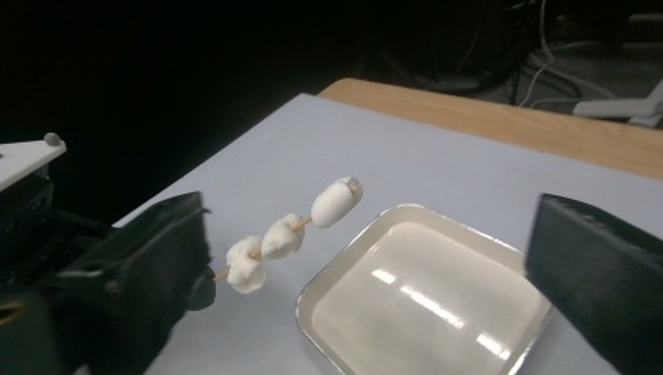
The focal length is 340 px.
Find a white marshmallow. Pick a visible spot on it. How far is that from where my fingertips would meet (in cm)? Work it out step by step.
Where the fingertips would meet: at (357, 207), depth ≈ 11.2 cm
White marshmallow: at (282, 241), depth ≈ 17.1 cm
Forward = object depth - fingertip depth = 17.1 - 11.2 = 5.9 cm
Right of the fingertips ≈ -3.3 cm
Down from the fingertips ≈ 2.1 cm
Straight-line distance = √(forward² + right² + down²) = √(5.9² + (-3.3)² + 2.1²) = 7.1 cm
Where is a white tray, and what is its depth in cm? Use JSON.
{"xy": [422, 303], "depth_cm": 26.1}
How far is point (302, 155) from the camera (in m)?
0.463
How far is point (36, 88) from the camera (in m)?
0.739
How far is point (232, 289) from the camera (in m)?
0.328
